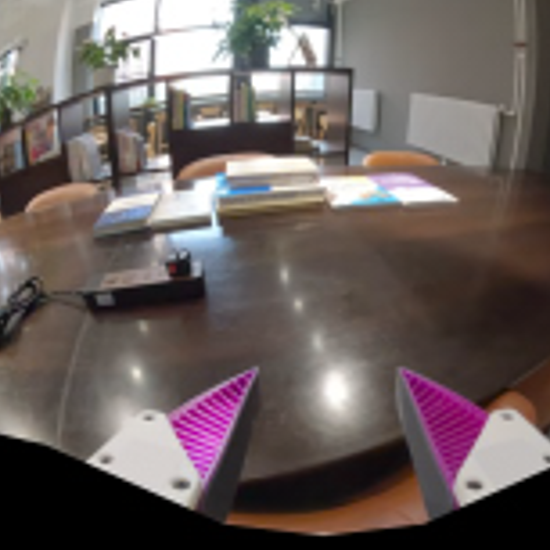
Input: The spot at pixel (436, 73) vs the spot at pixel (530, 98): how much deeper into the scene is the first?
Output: ~1.18 metres.
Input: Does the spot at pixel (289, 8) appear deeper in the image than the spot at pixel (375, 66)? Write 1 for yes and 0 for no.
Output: 0
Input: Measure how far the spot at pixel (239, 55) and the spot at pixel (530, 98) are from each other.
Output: ~2.39 metres.
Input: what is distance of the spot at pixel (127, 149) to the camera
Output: ~1.78 metres.
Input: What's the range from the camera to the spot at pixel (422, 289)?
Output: ~0.46 metres.
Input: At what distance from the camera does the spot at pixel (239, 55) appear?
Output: ~1.73 metres.
